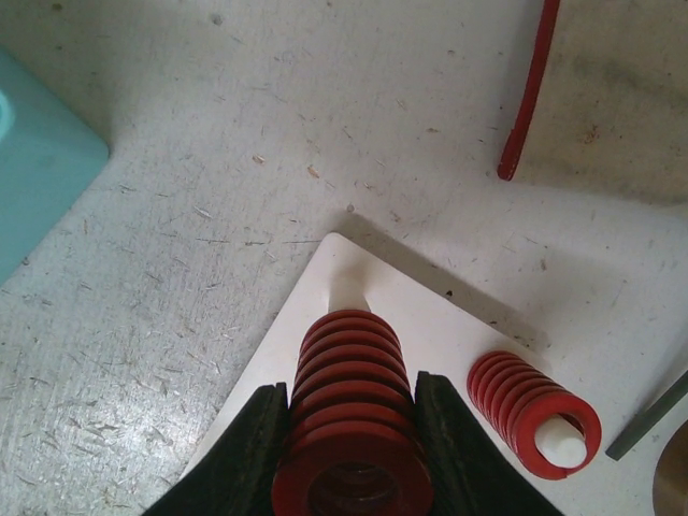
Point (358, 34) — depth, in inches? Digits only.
7.4
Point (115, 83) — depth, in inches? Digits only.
7.3
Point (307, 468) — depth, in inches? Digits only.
3.0
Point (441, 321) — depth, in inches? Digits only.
7.3
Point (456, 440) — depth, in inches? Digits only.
2.5
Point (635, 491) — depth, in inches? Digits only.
8.2
